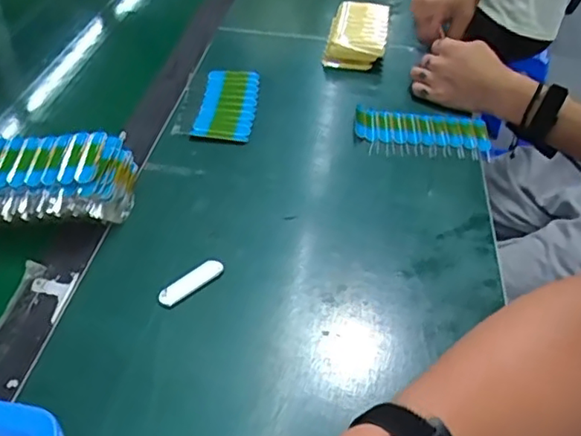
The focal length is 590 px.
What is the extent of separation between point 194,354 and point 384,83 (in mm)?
457

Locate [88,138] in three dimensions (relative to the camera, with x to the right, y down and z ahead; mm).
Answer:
(-182, -72, 529)

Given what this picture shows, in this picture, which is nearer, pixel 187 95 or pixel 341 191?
pixel 341 191

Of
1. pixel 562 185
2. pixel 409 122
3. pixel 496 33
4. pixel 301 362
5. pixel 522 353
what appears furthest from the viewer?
pixel 496 33

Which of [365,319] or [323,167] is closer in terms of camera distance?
[365,319]

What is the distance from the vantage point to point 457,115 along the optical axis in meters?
0.714

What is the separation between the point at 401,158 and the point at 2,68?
71.46 inches

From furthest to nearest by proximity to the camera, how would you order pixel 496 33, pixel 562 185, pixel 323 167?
pixel 496 33
pixel 562 185
pixel 323 167

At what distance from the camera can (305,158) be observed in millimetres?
623

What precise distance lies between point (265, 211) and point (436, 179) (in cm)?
17.9

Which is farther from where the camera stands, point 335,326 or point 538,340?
point 335,326

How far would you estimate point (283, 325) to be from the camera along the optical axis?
0.461 m

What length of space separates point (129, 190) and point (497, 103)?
0.446 metres

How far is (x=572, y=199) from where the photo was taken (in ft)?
3.102

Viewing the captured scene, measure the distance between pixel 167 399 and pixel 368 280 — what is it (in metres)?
0.189

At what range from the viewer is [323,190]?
0.581 meters

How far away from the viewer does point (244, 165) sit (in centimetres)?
60.5

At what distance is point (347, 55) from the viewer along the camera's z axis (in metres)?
0.780

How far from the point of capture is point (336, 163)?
2.038 ft

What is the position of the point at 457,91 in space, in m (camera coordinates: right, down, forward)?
(0.201, -0.153, 0.711)

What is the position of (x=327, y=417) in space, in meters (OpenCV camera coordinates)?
(0.025, 0.135, 0.397)

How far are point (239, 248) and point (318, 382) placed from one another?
0.481ft

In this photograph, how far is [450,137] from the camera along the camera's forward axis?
663 mm
